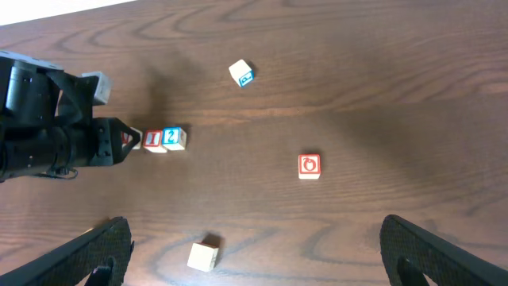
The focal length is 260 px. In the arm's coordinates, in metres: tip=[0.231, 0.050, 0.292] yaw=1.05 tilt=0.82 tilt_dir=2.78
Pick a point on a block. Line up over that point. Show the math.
Block: pixel (309, 160)
Spot straight below the gripper: (287, 242)
Offset right in the picture ≈ 0.038 m
Offset up in the picture ≈ 0.114 m
Picture right, in the arm's axes = (cos(yaw), sin(yaw)) = (cos(1.05), sin(1.05)) = (0.498, 0.867)
Picture up, in the arm's axes = (-sin(yaw), cos(yaw)) = (-0.867, 0.498)
Move = offset right × picture right + offset up × picture up = 0.038 × (0.498, 0.867) + 0.114 × (-0.867, 0.498) = (-0.080, 0.090) m
Target = tip + move = (0.231, 0.050) + (-0.080, 0.090) = (0.151, 0.140) m
Distance to move = √((-0.080)² + 0.090²) = 0.120 m
Lined up before moving (within 0.02 m)? 0.120 ≥ 0.02, so no
